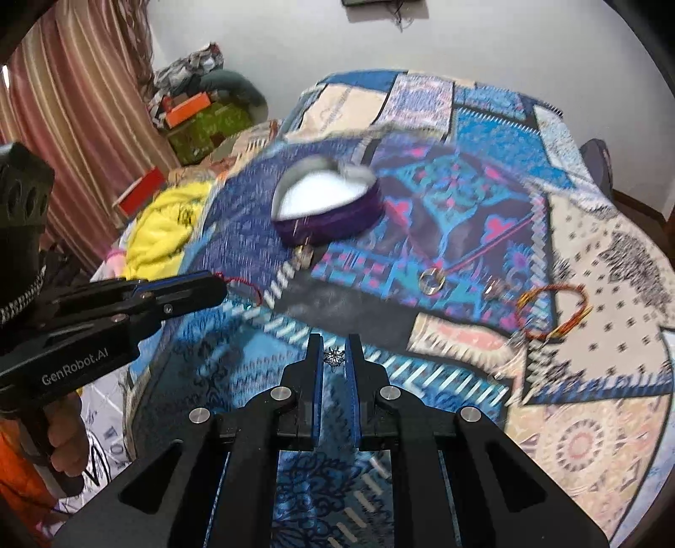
### checking depth order, pixel <439, 286> or pixel <376, 238> nearer the camera? Reply in plain English.
In the depth comparison of pixel <439, 286> and pixel <376, 238>, the closer one is pixel <439, 286>.

### How far does pixel <418, 465> sit from pixel <376, 238>? Reply in plain English.
distance from pixel <376, 238> to pixel <418, 465> is roughly 18.6 centimeters

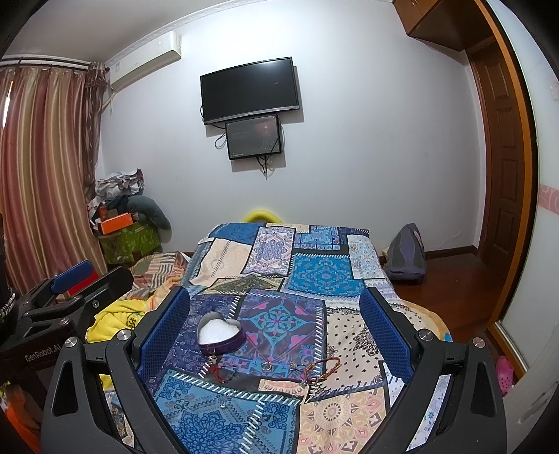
### checking depth order, pixel <442, 333> or pixel <234, 195> nearer the camera? Reply in plain English.
In the depth comparison of pixel <442, 333> and pixel <234, 195>, the closer one is pixel <442, 333>.

### How far does pixel <399, 193> sit from pixel <234, 195>? Reply in plain English.
distance from pixel <234, 195> to pixel <399, 193> is roughly 130.6 centimeters

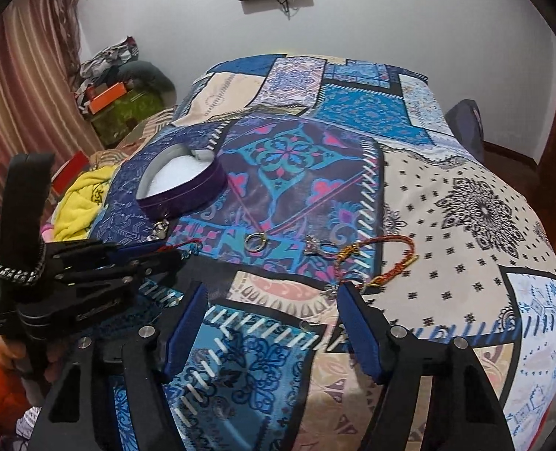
### checking depth order, pixel <214, 260> or pixel <417, 62> nearer the camera? Reply in plain English.
In the depth comparison of pixel <214, 260> and pixel <417, 62>, the closer one is pixel <214, 260>.

### How far does pixel <107, 99> sit from pixel <252, 363>? Reply in plain English.
distance from pixel <252, 363> to pixel <107, 99> is roughly 169.6 centimeters

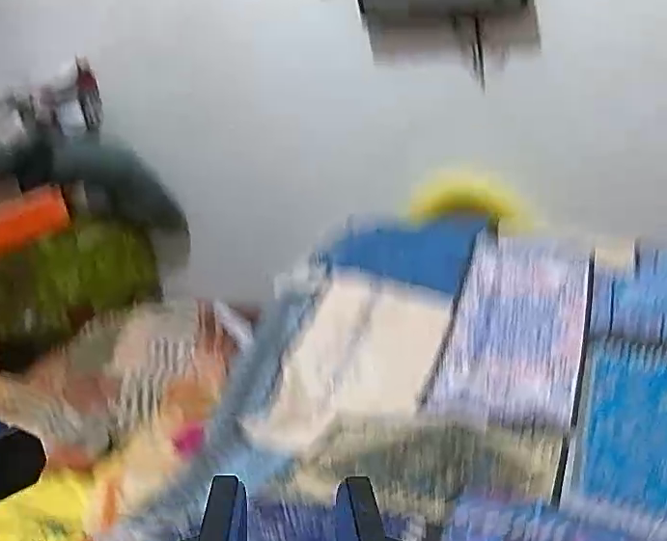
### checking depth order, pixel <175, 95> or pixel <483, 452> nearer the camera? Reply in plain English.
In the depth comparison of pixel <175, 95> and pixel <483, 452>, the closer one is pixel <483, 452>.

### How far does pixel <483, 452> sit from pixel <175, 95>? Reply in plain English.
distance from pixel <175, 95> to pixel <483, 452> is roughly 150.1 centimeters

